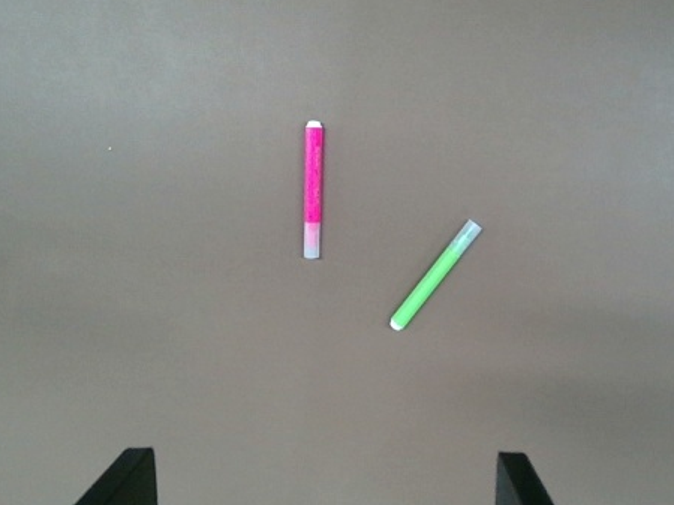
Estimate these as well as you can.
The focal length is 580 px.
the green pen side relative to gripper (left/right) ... right
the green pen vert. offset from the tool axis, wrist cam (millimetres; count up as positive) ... +26
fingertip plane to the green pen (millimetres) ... 408
